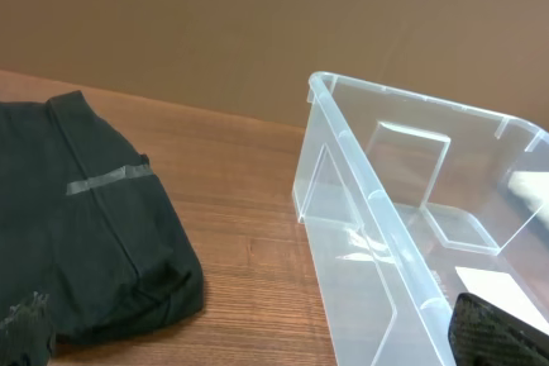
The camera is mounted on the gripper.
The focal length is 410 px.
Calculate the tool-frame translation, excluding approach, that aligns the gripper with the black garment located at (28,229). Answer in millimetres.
In gripper coordinates, pointing the fingers straight at the black garment located at (28,229) calls for a shift of 154 mm left and 88 mm down.
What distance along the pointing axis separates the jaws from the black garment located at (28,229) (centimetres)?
The black garment located at (28,229) is 16.0 cm ahead.
